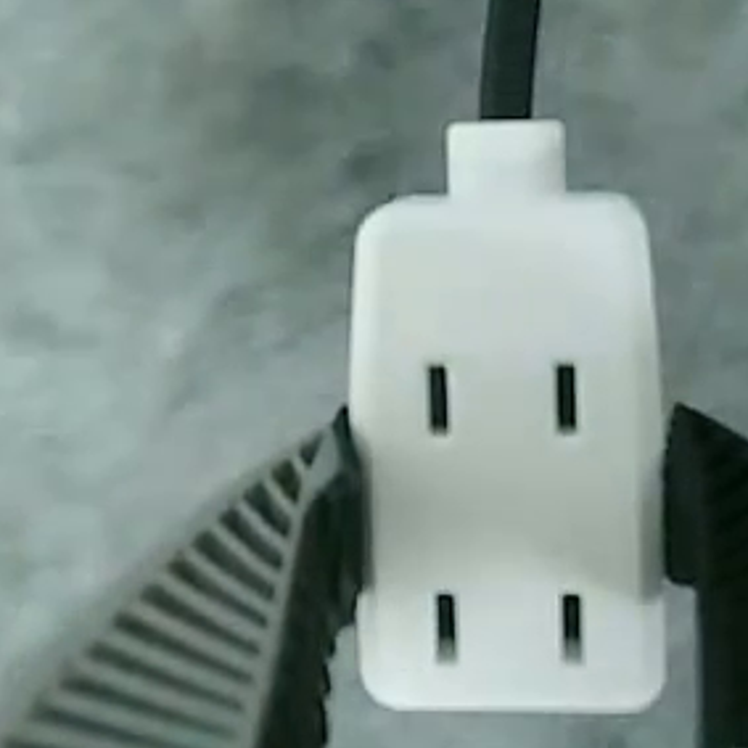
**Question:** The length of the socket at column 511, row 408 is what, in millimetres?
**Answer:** ~59 mm

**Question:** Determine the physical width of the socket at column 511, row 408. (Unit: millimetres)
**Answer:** ~32 mm

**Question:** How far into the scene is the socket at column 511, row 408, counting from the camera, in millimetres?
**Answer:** ~117 mm

